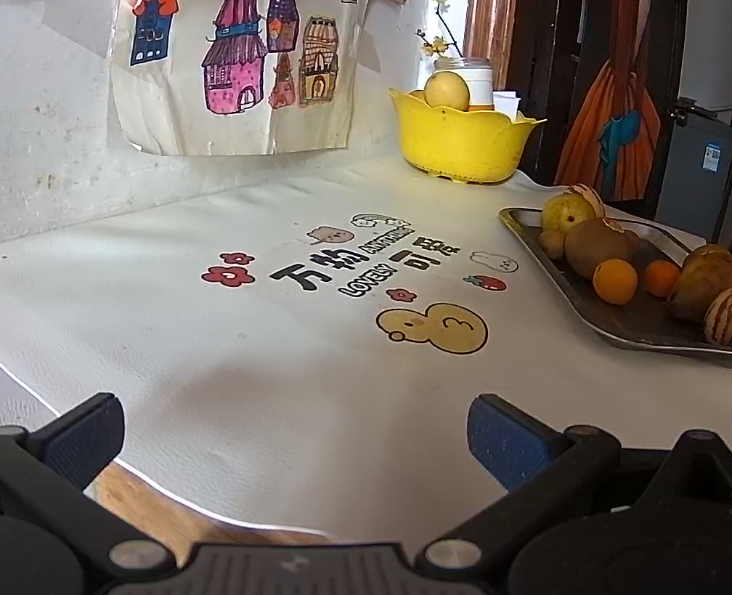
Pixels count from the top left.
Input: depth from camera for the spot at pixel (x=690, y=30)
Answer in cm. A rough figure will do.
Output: The spot at pixel (x=690, y=30) sits about 198 cm away.
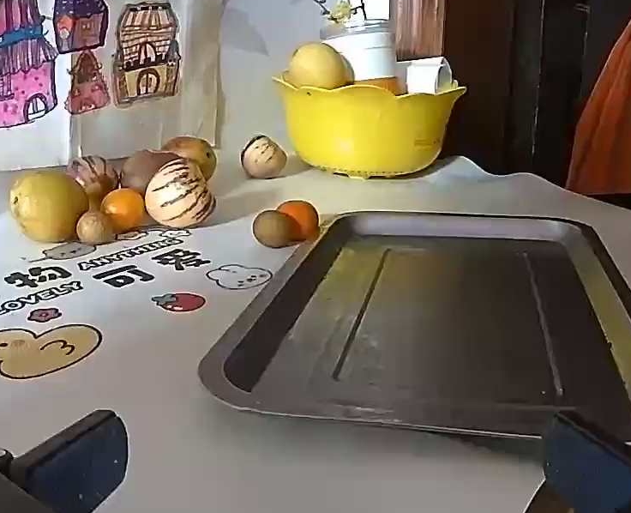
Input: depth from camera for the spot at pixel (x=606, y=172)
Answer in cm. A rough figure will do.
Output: The spot at pixel (x=606, y=172) sits about 105 cm away.
